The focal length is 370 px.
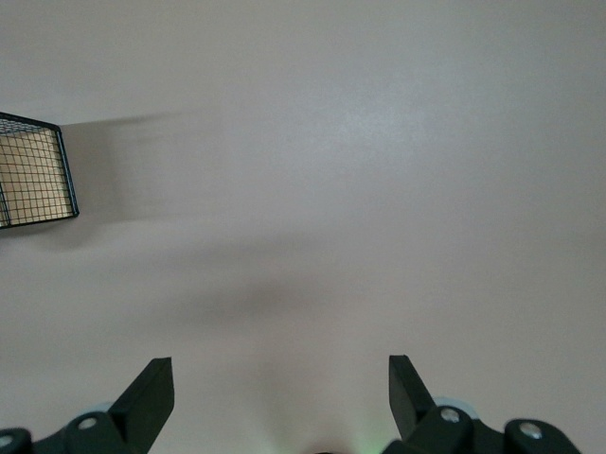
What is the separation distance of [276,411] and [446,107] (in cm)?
62.3

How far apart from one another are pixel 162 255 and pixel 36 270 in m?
0.237

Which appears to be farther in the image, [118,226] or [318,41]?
[118,226]

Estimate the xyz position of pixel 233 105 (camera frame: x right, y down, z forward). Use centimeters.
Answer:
(-12.0, -20.5, 60.8)

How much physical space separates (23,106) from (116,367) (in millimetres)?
489

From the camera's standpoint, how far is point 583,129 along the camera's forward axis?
1.955 feet

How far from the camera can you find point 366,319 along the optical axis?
655mm

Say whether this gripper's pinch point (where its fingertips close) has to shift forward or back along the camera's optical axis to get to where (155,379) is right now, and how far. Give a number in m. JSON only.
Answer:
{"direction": "back", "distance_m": 0.032}

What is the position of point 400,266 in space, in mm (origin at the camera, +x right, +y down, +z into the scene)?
(165, 66, 639)

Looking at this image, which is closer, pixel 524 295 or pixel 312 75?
pixel 312 75

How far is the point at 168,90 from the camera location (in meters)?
0.607

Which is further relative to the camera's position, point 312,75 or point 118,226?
point 118,226

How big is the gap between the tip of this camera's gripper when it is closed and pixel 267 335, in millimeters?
522

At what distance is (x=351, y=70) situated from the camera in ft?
1.950

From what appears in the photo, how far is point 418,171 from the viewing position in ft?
2.017

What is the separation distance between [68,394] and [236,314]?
36.8 cm

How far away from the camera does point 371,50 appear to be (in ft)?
1.933

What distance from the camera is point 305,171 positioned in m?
0.620

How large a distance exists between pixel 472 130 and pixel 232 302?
50.6 centimetres

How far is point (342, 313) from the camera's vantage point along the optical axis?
655 millimetres

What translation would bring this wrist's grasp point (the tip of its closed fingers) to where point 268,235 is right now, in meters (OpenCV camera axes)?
(-0.053, -0.048, 0.474)

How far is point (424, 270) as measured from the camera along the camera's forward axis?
2.097ft

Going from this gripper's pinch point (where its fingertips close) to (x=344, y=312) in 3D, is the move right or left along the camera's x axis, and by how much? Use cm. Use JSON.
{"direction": "right", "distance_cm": 8.0}

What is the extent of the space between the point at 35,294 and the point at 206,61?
0.522 metres

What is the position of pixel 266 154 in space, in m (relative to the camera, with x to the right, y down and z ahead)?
(-0.066, -0.125, 0.618)
